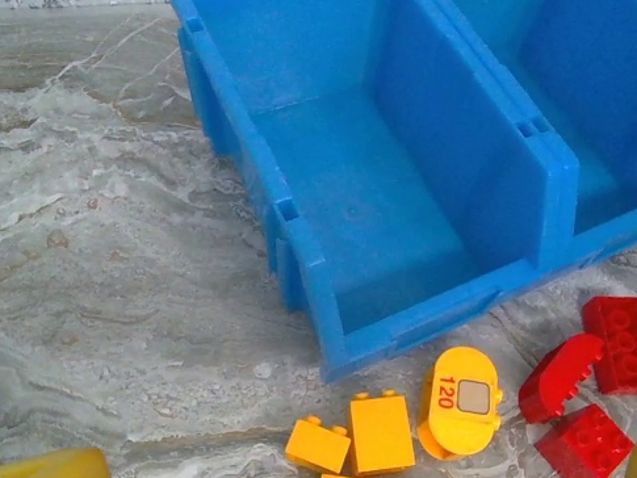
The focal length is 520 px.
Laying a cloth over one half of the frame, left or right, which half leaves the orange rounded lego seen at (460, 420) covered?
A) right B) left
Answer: A
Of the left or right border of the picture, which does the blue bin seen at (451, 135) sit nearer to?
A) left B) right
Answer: B
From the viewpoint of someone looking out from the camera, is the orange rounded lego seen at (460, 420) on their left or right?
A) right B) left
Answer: A
